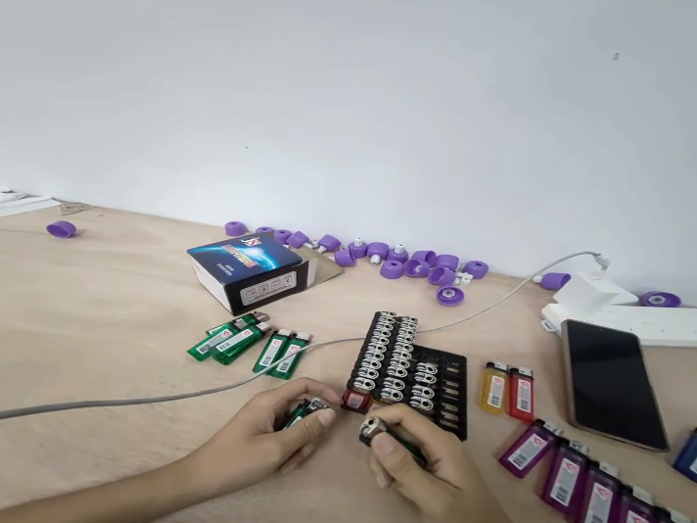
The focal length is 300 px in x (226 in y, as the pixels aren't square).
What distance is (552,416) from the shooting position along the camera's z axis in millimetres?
317

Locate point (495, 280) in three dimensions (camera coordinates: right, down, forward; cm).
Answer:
(25.4, 4.7, 55.6)

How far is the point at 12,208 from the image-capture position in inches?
24.45

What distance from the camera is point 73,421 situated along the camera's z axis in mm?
254

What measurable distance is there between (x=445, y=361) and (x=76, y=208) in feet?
2.857

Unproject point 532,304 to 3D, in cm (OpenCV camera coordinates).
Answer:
(28.0, 9.0, 49.2)

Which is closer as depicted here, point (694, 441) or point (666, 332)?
point (694, 441)

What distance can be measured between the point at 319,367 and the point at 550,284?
0.423 m

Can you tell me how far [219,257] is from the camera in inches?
15.74

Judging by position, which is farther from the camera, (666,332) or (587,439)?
(666,332)

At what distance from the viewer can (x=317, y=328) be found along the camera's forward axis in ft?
1.286

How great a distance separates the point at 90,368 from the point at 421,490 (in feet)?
1.207

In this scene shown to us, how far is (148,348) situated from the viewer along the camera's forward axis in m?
0.343

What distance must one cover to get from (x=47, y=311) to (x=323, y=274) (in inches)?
15.87

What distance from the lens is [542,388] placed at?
35.1 cm

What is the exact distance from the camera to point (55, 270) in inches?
17.73

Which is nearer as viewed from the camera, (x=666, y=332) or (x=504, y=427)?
(x=504, y=427)

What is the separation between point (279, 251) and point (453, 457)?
0.338 meters

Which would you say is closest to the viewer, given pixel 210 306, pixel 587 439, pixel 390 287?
pixel 587 439

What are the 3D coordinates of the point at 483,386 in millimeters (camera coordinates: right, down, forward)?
(149, 185, 341)

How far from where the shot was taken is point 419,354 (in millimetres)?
366

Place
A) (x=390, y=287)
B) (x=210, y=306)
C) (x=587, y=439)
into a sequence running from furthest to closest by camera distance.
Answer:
(x=390, y=287), (x=210, y=306), (x=587, y=439)

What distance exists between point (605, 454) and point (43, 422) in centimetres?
53.2
